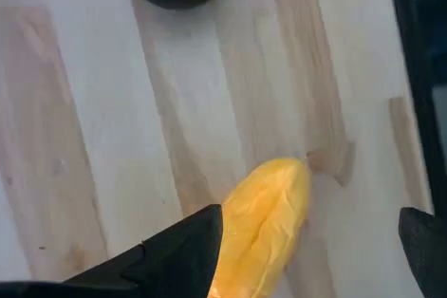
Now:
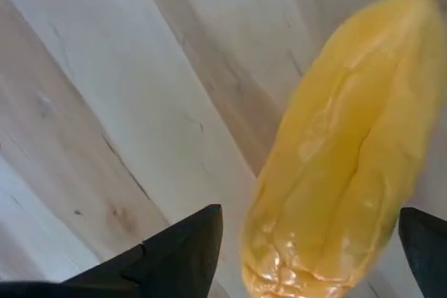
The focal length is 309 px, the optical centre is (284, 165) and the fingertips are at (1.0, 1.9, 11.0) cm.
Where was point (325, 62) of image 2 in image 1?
[247, 182]
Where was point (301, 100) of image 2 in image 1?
[233, 197]
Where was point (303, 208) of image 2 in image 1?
[224, 256]
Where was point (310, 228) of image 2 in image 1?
[226, 268]
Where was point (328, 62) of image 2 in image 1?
[249, 183]
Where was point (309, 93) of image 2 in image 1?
[238, 194]
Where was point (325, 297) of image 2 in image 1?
out of view
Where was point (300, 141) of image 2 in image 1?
[229, 221]
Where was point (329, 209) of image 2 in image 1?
[239, 258]
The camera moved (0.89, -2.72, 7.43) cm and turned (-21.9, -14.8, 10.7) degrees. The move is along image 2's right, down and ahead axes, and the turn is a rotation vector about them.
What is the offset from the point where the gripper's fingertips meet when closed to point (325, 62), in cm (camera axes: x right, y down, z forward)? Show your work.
Match in image 1: (247, 182)
Lens distortion: small
Without the rotation = (247, 182) rotated by (21.9, 14.8, -10.7) degrees = (320, 59)
Parallax in x = 320 - 325 = -5 px, too small to triangulate
Depth ~ 9.4 cm
Right of the camera = (x - centre x) * depth / focal length = (325 - 284) * 9.4 / 309 = 1.2 cm
Down from the camera = (y - centre y) * depth / focal length = (62 - 165) * 9.4 / 309 = -3.1 cm
Offset = (right, down, depth) - fingertips = (1.2, -3.1, 9.4) - (1.0, 1.9, 11.0) = (0.2, -5.0, -1.6) cm
Between the fingers? no
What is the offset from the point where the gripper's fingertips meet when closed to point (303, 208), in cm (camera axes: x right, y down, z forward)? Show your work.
Match in image 1: (224, 256)
Lens distortion: small
Without the rotation = (224, 256) rotated by (21.9, 14.8, -10.7) degrees = (312, 137)
Parallax in y = 137 - 208 = -71 px
Pixels from centre = 137 - 165 = -28 px
Depth = (focal length * move down - pixels from centre * move ahead) / parallax = (309 * (-2.72) - (-28) * 7.43) / (-71) = (-840.48 - (-208.04)) / (-71) = -632.44 / (-71) = 8.9 cm
Right of the camera = (x - centre x) * depth / focal length = (303 - 284) * 8.9 / 309 = 0.5 cm
Down from the camera = (y - centre y) * depth / focal length = (208 - 165) * 8.9 / 309 = 1.2 cm
Offset = (right, down, depth) - fingertips = (0.5, 1.2, 8.9) - (1.0, 1.9, 11.0) = (-0.5, -0.7, -2.1) cm
Between the fingers? maybe
